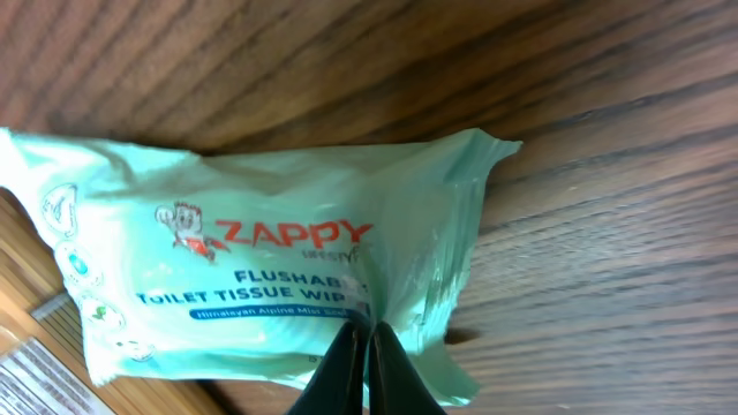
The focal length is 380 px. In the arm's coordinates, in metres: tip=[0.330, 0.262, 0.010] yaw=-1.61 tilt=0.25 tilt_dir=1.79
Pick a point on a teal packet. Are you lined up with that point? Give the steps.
Teal packet: pixel (226, 251)
Where the gripper would land: (381, 293)
Gap right in the image ≈ -0.034 m
Gap up in the image ≈ 0.023 m
Image right, in the arm's axes = (cos(yaw), sin(yaw)) = (cos(-1.61), sin(-1.61)) = (-0.039, -0.999)
Image up, in the arm's axes = (-sin(yaw), cos(yaw)) = (0.999, -0.039)
Move = gap right × image right + gap up × image up = -0.034 × (-0.039, -0.999) + 0.023 × (0.999, -0.039) = (0.024, 0.033) m
Goal = tip + move = (0.330, 0.262) + (0.024, 0.033) = (0.354, 0.295) m
Distance to move = √(0.024² + 0.033²) = 0.041 m
Lined up (within 0.02 m)? 0.041 ≥ 0.02, so no
